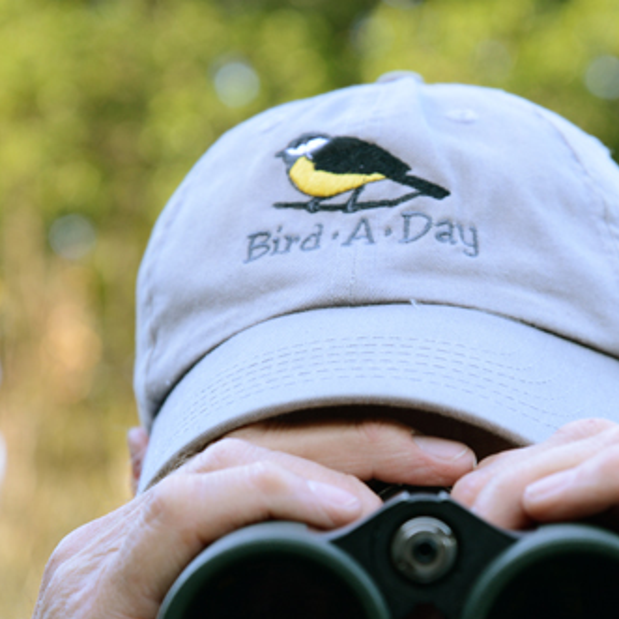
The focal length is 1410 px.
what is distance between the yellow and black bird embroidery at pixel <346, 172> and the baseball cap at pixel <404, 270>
about 40 millimeters
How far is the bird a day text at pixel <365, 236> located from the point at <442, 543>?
about 108 millimeters
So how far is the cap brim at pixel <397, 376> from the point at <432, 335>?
about 22 millimeters
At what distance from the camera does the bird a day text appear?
about 431 millimeters
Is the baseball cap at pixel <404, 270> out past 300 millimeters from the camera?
yes
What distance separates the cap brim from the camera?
about 401 millimeters
